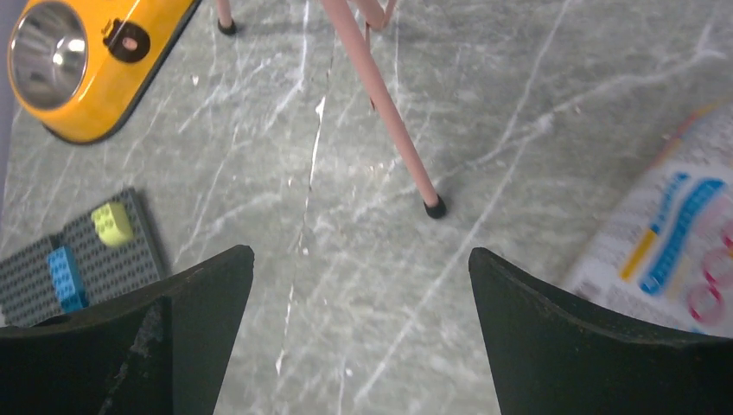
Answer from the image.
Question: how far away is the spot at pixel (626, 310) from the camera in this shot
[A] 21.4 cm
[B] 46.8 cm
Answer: [A] 21.4 cm

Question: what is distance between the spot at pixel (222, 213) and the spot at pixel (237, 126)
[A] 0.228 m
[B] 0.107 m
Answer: [B] 0.107 m

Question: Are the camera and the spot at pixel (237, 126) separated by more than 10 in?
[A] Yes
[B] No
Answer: [A] Yes

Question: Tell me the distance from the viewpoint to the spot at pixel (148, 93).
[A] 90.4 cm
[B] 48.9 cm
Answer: [B] 48.9 cm

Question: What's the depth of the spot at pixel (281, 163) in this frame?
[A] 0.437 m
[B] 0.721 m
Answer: [A] 0.437 m

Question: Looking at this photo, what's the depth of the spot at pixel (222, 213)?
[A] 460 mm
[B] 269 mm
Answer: [A] 460 mm

